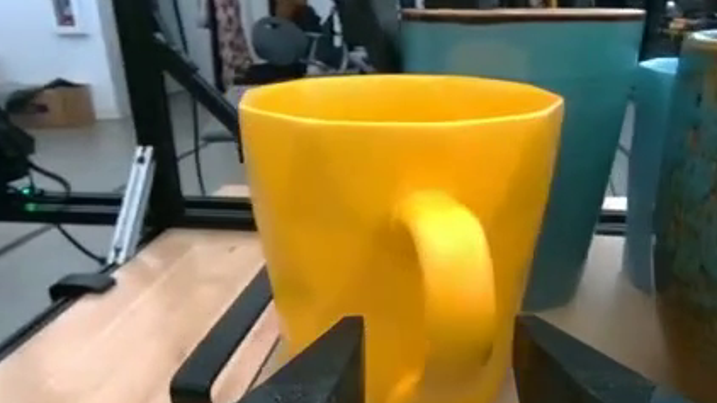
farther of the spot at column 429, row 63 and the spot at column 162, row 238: the spot at column 162, row 238
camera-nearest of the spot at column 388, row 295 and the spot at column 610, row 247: the spot at column 388, row 295
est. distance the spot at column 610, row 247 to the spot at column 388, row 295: 22 centimetres
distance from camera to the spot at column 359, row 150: 11 centimetres
